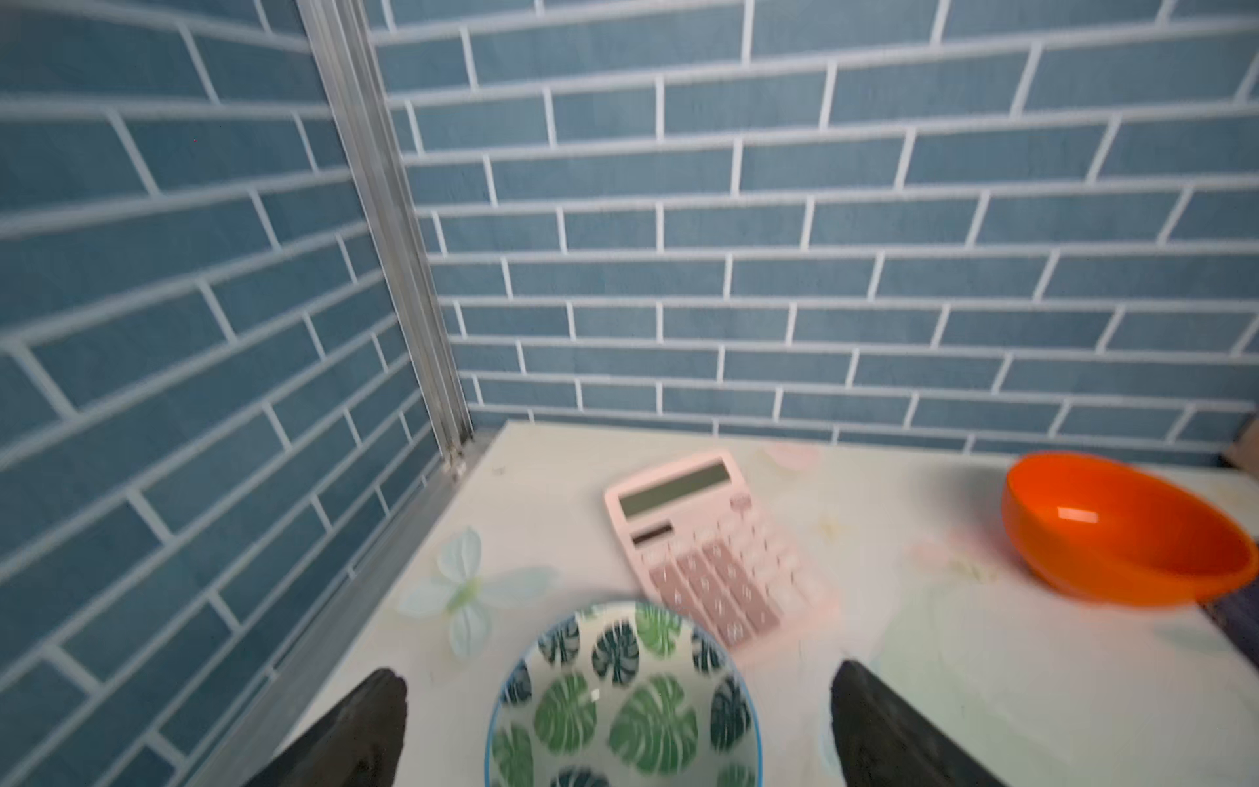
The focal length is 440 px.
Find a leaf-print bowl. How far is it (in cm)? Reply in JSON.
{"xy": [623, 698], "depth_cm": 25.0}
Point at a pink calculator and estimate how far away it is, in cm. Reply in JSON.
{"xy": [719, 564], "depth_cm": 30.9}
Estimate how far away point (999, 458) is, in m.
0.417
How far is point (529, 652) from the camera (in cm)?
23.0
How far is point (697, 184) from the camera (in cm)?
37.5
